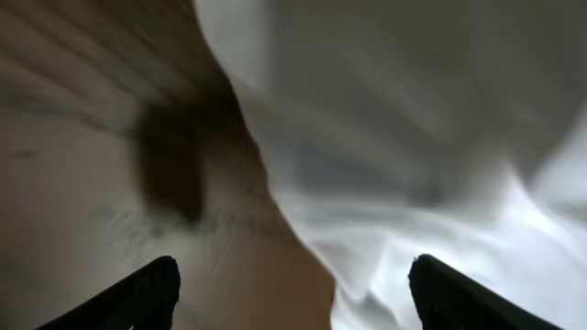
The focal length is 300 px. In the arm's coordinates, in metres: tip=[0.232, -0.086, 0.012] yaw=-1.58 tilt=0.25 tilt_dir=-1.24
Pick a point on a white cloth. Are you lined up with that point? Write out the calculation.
White cloth: pixel (413, 97)
Where the gripper would land: (279, 231)
Offset right in the picture ~ 0.049 m
Offset up in the picture ~ 0.050 m
Picture right, in the arm's axes = (cos(yaw), sin(yaw)) = (cos(-1.58), sin(-1.58)) = (-0.009, -1.000)
Picture up, in the arm's axes = (-sin(yaw), cos(yaw)) = (1.000, -0.009)
Move = offset right * picture right + offset up * picture up = 0.049 * (-0.009, -1.000) + 0.050 * (1.000, -0.009) = (0.050, -0.049) m
Target = tip + move = (0.232, -0.086) + (0.050, -0.049) = (0.282, -0.135) m
Distance to move = sqrt(0.050**2 + (-0.049)**2) = 0.070 m
Lined up (within 0.02 m)? 0.070 >= 0.02, so no
